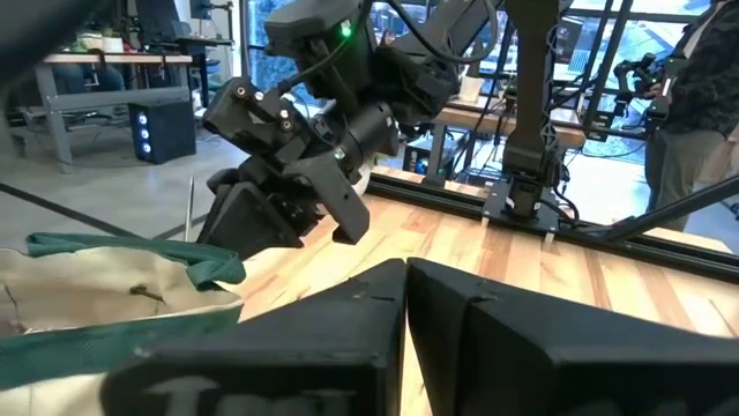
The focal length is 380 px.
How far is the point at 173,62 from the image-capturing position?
349.6cm

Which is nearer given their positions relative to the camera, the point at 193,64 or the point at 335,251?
the point at 335,251

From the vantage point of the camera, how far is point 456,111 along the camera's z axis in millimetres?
1937

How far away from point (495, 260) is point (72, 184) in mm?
3257

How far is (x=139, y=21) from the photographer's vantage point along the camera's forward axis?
339.3 cm

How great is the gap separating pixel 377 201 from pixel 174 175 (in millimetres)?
2921

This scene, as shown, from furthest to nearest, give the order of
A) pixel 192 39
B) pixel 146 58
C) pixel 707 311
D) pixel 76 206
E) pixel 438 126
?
pixel 192 39, pixel 146 58, pixel 76 206, pixel 438 126, pixel 707 311

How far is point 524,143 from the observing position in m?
0.608

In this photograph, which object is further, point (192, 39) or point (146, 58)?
point (192, 39)

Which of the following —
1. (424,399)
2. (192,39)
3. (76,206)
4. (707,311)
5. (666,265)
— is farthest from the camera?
(192,39)

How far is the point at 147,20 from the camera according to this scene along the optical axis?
3.443 metres

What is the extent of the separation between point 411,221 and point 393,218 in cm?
3.3

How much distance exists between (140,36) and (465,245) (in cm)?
403.0

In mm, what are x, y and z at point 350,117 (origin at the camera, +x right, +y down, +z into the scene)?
(-17, -75, 298)

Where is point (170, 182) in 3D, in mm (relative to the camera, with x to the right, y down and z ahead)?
(-1609, -238, 2968)

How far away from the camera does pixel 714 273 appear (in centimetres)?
56.1

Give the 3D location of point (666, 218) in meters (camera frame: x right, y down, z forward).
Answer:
(0.449, 0.011, 0.564)

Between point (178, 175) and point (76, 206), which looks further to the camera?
point (178, 175)

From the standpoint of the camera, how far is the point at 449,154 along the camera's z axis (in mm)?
2287

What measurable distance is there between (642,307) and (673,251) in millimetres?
201

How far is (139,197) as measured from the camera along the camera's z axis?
2.672 m

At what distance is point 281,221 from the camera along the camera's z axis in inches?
10.32

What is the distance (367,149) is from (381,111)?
3.4 cm
